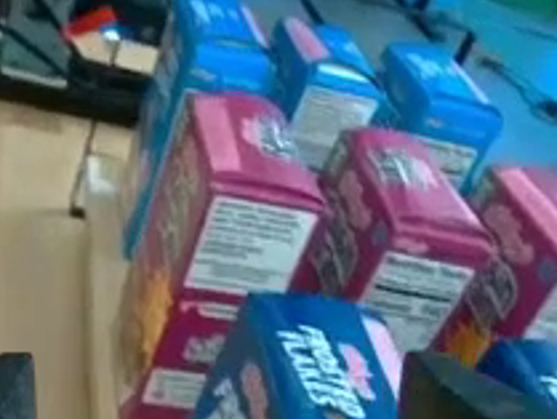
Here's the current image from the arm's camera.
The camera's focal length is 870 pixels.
I'm wondering how far the point at (337, 353) is from the point at (345, 12). (in cm) No need to be exact. -> About 389 centimeters
Determine whether the point at (446, 252) is positioned farther from the camera than the point at (385, 406). Yes or no? -> Yes
I'd like the distance from the camera to the point at (337, 353). (in cm) No need to be exact. -> About 22 centimeters
Judge whether the point at (198, 350) lies more than 15 centimeters away from the camera. Yes or no? -> Yes
Say the depth of the point at (393, 396). (in cm) No need to be exact. -> About 21 centimeters
Is the point at (507, 366) nearer the camera than the point at (345, 12) is? Yes or no? -> Yes
